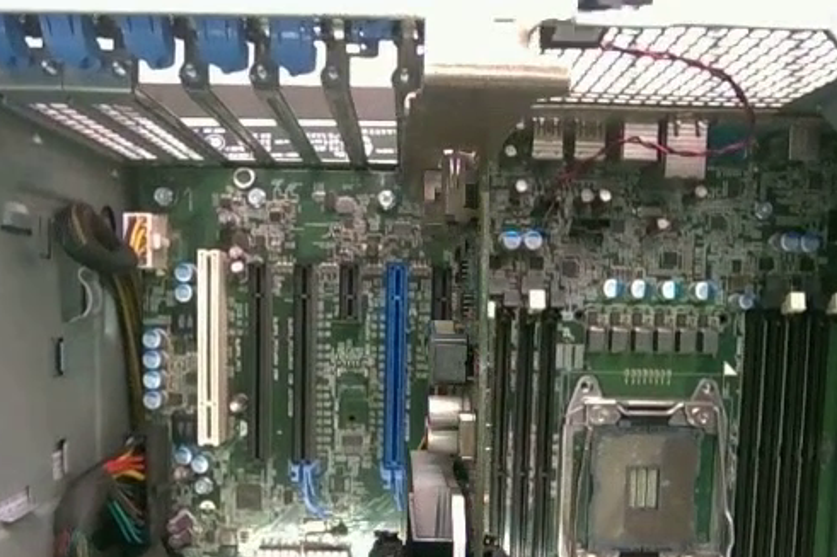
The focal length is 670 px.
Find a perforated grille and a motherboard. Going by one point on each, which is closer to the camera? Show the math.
Perforated grille: pixel (776, 65), depth: about 21.3 cm
Motherboard: pixel (636, 287), depth: about 29.7 cm
Compare the depths: 21.3 < 29.7
Closer: perforated grille
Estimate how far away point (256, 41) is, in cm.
18.6
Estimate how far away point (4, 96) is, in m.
0.198
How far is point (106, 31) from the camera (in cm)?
18.6
